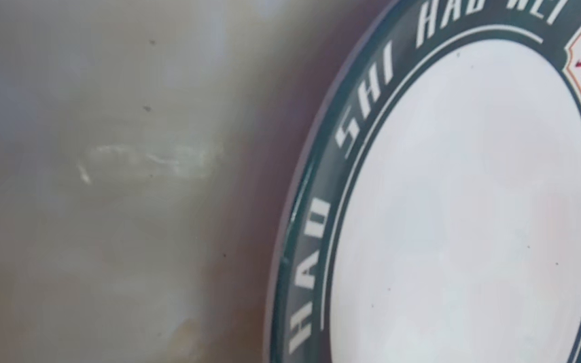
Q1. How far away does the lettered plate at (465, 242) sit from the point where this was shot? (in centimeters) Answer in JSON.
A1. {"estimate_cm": 14.6}

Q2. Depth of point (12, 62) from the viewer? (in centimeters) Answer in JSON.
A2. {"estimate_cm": 7.7}

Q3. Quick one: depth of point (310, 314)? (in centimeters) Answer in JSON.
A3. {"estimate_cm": 10.1}

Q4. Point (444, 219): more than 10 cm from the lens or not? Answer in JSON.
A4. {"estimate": true}

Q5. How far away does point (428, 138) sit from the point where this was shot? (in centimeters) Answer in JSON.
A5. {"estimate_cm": 12.9}

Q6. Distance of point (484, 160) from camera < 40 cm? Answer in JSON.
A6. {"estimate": true}

